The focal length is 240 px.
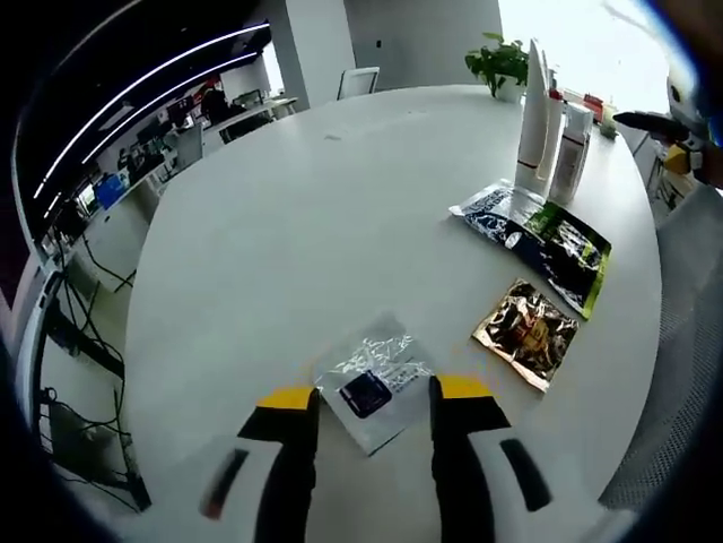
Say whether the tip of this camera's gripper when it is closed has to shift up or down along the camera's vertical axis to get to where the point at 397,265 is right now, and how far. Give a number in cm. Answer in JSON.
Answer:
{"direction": "up", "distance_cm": 5.5}

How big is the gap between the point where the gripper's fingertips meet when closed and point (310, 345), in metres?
0.04

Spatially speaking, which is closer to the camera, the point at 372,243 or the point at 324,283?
the point at 324,283

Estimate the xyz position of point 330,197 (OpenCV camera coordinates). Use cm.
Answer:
(-4.2, -8.5, 26.6)

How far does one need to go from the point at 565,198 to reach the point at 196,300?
1.372 feet

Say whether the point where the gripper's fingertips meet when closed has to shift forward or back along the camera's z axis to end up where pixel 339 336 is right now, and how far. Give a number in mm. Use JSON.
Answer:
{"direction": "forward", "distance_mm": 25}

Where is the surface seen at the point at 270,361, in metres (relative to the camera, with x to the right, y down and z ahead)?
(-0.064, 0.061, 0.143)

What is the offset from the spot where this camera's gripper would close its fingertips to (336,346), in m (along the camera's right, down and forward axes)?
(-0.017, -0.002, 0.021)

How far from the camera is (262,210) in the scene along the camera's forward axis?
27.5 centimetres

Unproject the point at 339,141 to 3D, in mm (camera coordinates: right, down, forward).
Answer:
(-52, -245, 407)

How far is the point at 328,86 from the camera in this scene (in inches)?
83.74

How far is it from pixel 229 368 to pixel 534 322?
0.706 feet

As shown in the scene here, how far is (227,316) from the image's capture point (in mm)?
173

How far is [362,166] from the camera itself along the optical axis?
311 millimetres

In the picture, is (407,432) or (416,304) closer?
(407,432)

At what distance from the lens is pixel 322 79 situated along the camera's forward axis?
2032 mm

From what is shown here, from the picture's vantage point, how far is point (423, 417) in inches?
4.26

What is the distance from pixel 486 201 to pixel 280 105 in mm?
2480

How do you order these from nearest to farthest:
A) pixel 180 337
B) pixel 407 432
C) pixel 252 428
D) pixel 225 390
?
pixel 252 428 < pixel 407 432 < pixel 225 390 < pixel 180 337

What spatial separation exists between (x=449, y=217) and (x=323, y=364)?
6.55 inches

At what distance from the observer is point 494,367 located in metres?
0.12

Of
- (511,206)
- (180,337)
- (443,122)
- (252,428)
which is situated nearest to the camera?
(252,428)

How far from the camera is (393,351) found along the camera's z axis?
0.452 feet

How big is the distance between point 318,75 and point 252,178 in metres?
2.59

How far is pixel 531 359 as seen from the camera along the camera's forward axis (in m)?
0.11

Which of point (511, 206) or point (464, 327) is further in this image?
point (511, 206)

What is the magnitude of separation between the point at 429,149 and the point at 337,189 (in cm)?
16.9
